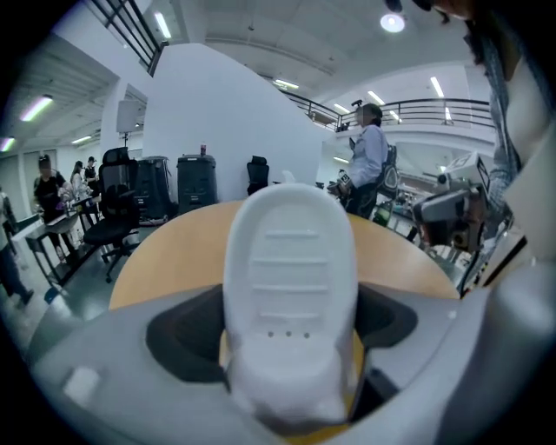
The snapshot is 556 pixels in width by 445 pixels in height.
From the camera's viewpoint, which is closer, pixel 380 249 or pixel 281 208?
pixel 281 208

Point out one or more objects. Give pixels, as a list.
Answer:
- standing person (369, 160)

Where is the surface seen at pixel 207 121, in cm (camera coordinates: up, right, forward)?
(149.6, -110.8, 151.7)

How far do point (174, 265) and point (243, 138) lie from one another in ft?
7.308

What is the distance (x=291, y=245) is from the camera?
0.072 m

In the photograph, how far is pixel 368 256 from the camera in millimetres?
299

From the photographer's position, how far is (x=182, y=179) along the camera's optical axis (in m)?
1.362

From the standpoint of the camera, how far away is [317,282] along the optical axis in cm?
6.6

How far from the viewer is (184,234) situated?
290mm

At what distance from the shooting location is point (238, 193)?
2.188m

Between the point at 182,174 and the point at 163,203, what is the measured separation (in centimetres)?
48.7

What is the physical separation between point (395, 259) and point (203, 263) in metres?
0.479

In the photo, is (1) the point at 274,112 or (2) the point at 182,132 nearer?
(2) the point at 182,132

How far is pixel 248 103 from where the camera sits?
164.3cm

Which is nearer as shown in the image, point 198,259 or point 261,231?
point 261,231

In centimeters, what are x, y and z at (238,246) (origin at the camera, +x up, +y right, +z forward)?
(-1.4, -2.4, 7.1)

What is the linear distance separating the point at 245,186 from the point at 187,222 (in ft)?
6.493

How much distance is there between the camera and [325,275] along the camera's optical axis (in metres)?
0.067
